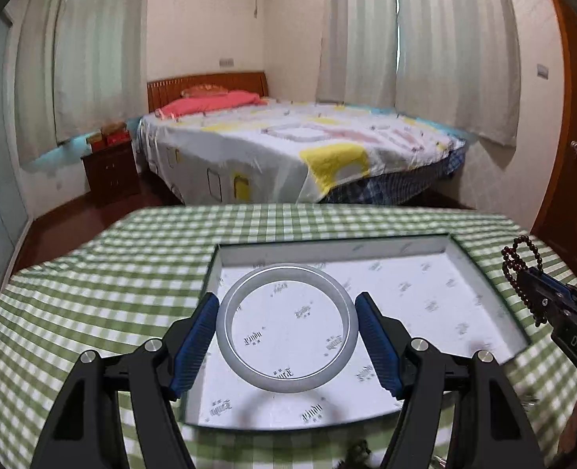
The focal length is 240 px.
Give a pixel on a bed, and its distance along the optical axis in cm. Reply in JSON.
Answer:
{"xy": [288, 147], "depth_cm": 52.4}

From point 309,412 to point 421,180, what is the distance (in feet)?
3.425

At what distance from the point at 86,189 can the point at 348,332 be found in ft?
8.213

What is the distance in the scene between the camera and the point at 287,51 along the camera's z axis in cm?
204.9

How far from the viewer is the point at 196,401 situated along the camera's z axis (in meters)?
0.147

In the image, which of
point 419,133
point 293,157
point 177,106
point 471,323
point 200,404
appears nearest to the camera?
point 200,404

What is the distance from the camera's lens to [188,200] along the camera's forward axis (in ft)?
3.515

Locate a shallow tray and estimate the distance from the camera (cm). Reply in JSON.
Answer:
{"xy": [328, 253], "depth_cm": 29.9}

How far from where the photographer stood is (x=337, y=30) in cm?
146.5

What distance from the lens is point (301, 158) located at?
0.475 m

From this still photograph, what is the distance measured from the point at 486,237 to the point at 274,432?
0.485m

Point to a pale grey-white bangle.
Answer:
[286,385]

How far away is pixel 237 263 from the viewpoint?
0.295 metres

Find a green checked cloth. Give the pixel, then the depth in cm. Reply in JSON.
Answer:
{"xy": [91, 296], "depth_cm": 23.7}

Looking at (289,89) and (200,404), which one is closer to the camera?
(200,404)

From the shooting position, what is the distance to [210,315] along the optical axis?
9.9 cm

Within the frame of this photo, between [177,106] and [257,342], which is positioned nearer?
[257,342]

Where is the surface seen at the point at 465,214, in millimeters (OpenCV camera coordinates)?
(414, -47, 458)

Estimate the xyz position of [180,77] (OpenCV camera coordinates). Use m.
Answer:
(-1.044, -1.520, 1.821)

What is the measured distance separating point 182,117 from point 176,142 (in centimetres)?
76.6

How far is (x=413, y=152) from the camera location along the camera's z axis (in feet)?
2.636
